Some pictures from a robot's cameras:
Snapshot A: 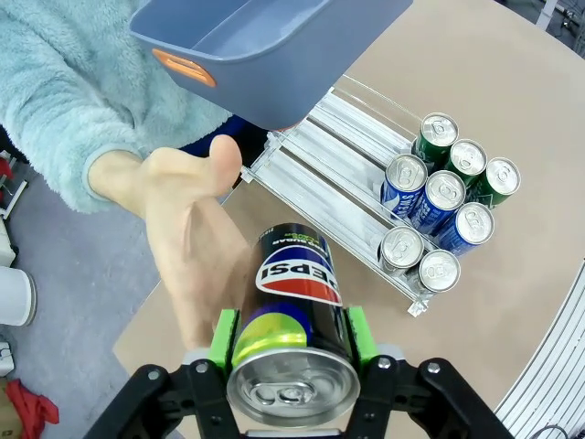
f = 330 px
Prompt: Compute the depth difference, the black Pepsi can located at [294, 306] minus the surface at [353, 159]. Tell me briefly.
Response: Something like -43.4 cm.

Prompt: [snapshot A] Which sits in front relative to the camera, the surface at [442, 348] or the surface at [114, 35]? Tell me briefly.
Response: The surface at [114, 35], by the look of it.

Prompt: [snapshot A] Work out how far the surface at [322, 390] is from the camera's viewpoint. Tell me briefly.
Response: Somewhere near 10.6 cm.

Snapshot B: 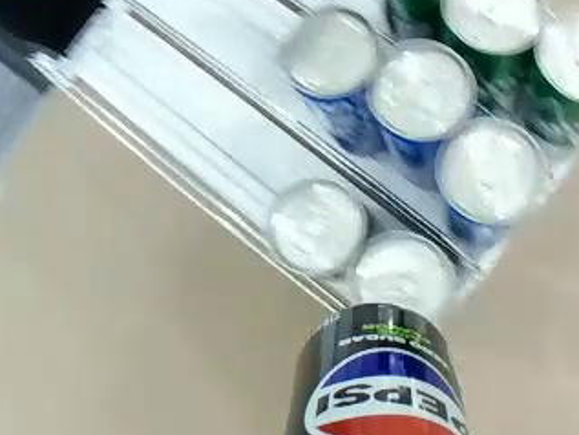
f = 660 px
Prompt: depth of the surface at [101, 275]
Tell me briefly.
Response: Approximately 50.5 cm.

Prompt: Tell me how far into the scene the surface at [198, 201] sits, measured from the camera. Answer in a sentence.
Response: The surface at [198, 201] sits about 49.0 cm away.

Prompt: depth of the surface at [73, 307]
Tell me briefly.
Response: Roughly 50.8 cm.

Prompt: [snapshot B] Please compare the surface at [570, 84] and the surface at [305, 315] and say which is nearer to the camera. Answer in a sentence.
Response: The surface at [570, 84] is closer.

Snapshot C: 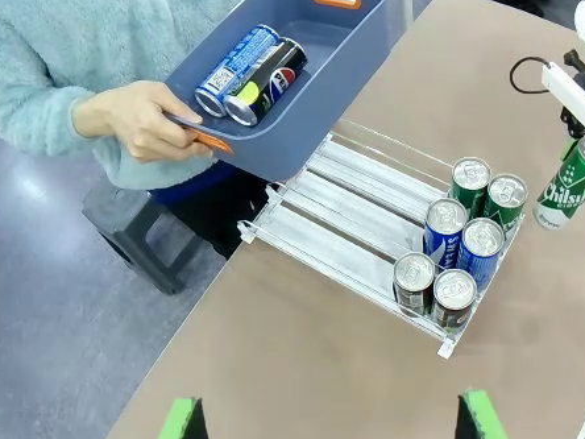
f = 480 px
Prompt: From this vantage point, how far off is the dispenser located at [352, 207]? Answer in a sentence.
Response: The camera is 75.5 cm from the dispenser located at [352, 207].

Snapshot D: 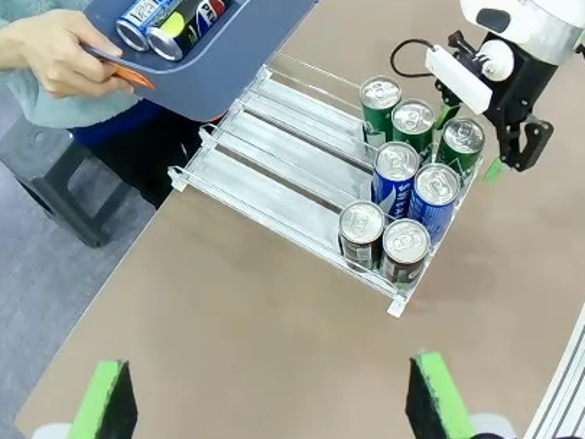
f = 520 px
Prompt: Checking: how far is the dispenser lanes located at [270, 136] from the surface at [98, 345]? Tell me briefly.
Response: Best guess: 39.6 cm.

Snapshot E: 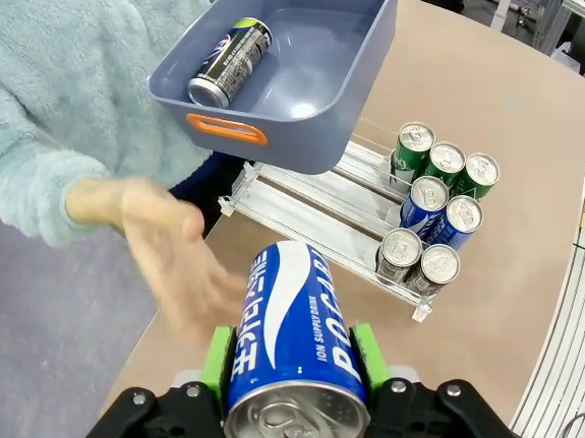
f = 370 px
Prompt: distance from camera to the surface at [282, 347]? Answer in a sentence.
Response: I'd say 11.5 cm.

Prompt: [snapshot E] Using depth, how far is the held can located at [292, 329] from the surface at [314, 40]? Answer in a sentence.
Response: I'd say 44.6 cm.

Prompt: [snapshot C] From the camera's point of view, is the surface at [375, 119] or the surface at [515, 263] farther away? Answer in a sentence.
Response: The surface at [375, 119] is farther.

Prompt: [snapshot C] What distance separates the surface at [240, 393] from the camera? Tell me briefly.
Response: Estimated at 65.8 cm.

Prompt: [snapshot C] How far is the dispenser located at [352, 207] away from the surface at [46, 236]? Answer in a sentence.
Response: I'd say 189.8 cm.

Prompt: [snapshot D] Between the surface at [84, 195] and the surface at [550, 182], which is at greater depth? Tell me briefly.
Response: Probably the surface at [84, 195].

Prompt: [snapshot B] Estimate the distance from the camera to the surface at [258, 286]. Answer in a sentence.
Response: I'd say 47.2 cm.

